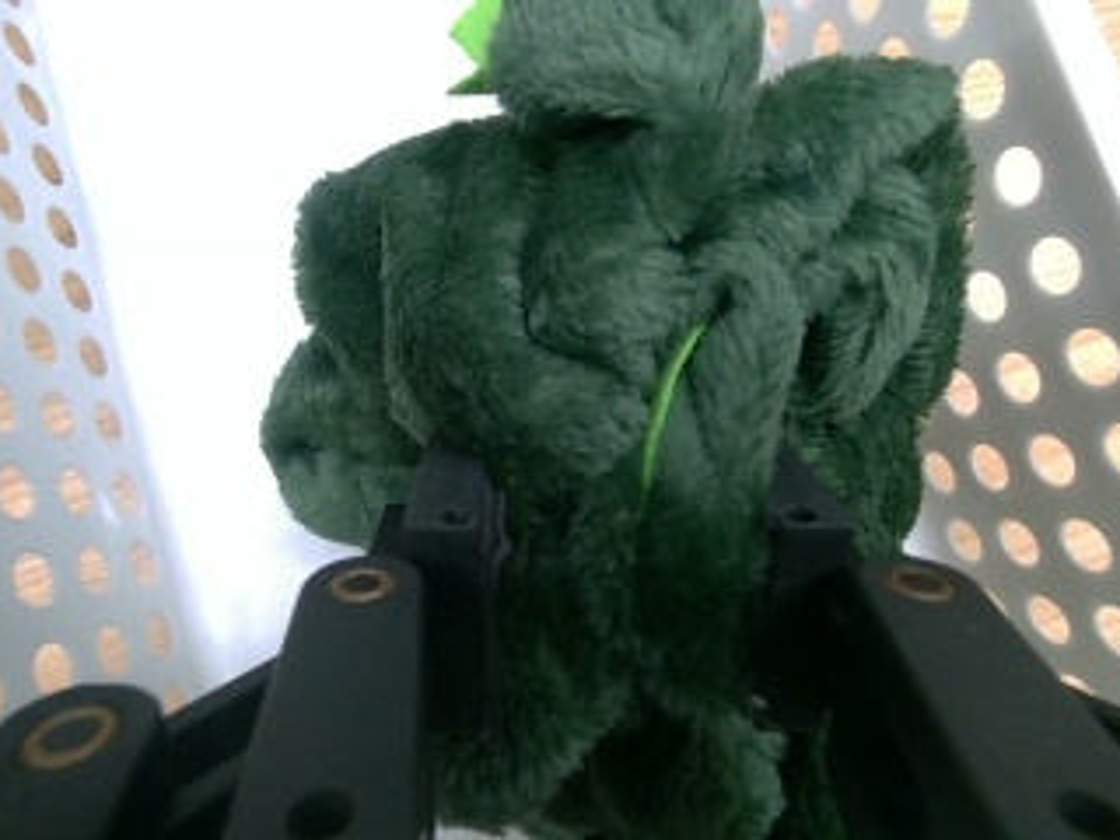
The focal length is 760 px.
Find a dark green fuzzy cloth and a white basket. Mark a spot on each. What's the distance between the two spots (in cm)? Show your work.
Dark green fuzzy cloth: pixel (677, 197), depth ~ 7.7 cm
White basket: pixel (1090, 463), depth ~ 11.2 cm
Offset across the image ~ 7.5 cm
Depth offset = 11.2 - 7.7 = 3.5 cm
Total distance = sqrt(offset across the image**2 + depth offset**2) = sqrt(7.5**2 + 3.5**2) = 8.3 cm
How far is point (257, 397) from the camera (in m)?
0.17
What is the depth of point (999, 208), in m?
0.11
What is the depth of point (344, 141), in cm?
17.2
